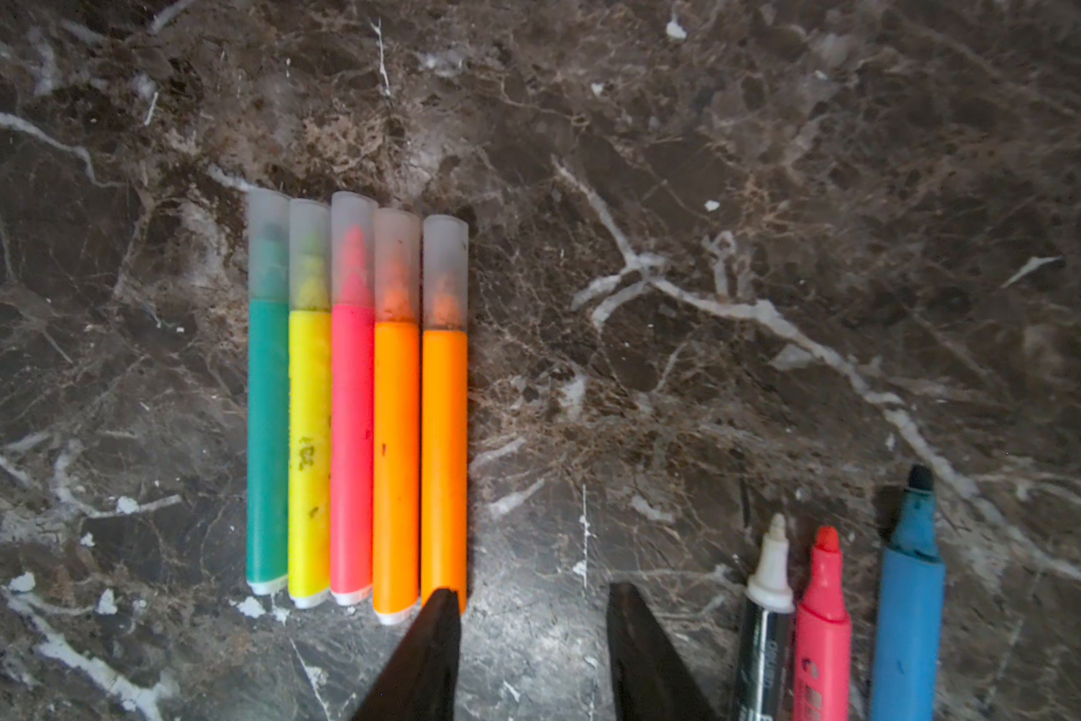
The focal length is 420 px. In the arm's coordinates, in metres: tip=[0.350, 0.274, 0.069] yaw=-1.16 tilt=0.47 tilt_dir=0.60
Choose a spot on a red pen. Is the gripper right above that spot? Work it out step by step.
Red pen: at (823, 618)
Going straight down, the gripper lands at: (550, 521)
Gap right in the picture ≈ 0.088 m
Gap up in the picture ≈ -0.022 m
Picture right, in the arm's axes = (cos(yaw), sin(yaw)) = (cos(-1.16), sin(-1.16)) = (0.399, -0.917)
Picture up, in the arm's axes = (-sin(yaw), cos(yaw)) = (0.917, 0.399)
Move = gap right · picture right + gap up · picture up = 0.088 · (0.399, -0.917) + (-0.022) · (0.917, 0.399) = (0.015, -0.089) m
Target = tip + move = (0.350, 0.274) + (0.015, -0.089) = (0.365, 0.185) m
Distance to move = √(0.015² + (-0.089)²) = 0.090 m
Lined up (within 0.02 m)? 0.090 ≥ 0.02, so no
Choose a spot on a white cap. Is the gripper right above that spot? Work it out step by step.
White cap: at (768, 589)
Going straight down, the gripper lands at: (550, 521)
Gap right in the picture ≈ 0.071 m
Gap up in the picture ≈ -0.014 m
Picture right, in the arm's axes = (cos(yaw), sin(yaw)) = (cos(-1.16), sin(-1.16)) = (0.399, -0.917)
Picture up, in the arm's axes = (-sin(yaw), cos(yaw)) = (0.917, 0.399)
Move = gap right · picture right + gap up · picture up = 0.071 · (0.399, -0.917) + (-0.014) · (0.917, 0.399) = (0.015, -0.071) m
Target = tip + move = (0.350, 0.274) + (0.015, -0.071) = (0.365, 0.203) m
Distance to move = √(0.015² + (-0.071)²) = 0.073 m
Lined up (within 0.02 m)? 0.073 ≥ 0.02, so no
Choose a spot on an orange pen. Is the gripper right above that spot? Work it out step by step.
Orange pen: at (395, 224)
Going straight down, the gripper lands at: (550, 521)
Gap right in the picture ≈ -0.051 m
Gap up in the picture ≈ 0.098 m
Picture right, in the arm's axes = (cos(yaw), sin(yaw)) = (cos(-1.16), sin(-1.16)) = (0.399, -0.917)
Picture up, in the arm's axes = (-sin(yaw), cos(yaw)) = (0.917, 0.399)
Move = gap right · picture right + gap up · picture up = -0.051 · (0.399, -0.917) + 0.098 · (0.917, 0.399) = (0.070, 0.086) m
Target = tip + move = (0.350, 0.274) + (0.070, 0.086) = (0.420, 0.360) m
Distance to move = √(0.070² + 0.086²) = 0.111 m
Lined up (within 0.02 m)? 0.111 ≥ 0.02, so no
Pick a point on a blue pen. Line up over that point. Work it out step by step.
Blue pen: at (905, 634)
Going straight down, the gripper lands at: (550, 521)
Gap right in the picture ≈ 0.112 m
Gap up in the picture ≈ -0.025 m
Picture right, in the arm's axes = (cos(yaw), sin(yaw)) = (cos(-1.16), sin(-1.16)) = (0.399, -0.917)
Picture up, in the arm's axes = (-sin(yaw), cos(yaw)) = (0.917, 0.399)
Move = gap right · picture right + gap up · picture up = 0.112 · (0.399, -0.917) + (-0.025) · (0.917, 0.399) = (0.022, -0.113) m
Target = tip + move = (0.350, 0.274) + (0.022, -0.113) = (0.372, 0.161) m
Distance to move = √(0.022² + (-0.113)²) = 0.115 m
Lined up before the move (within 0.02 m)? 0.115 ≥ 0.02, so no
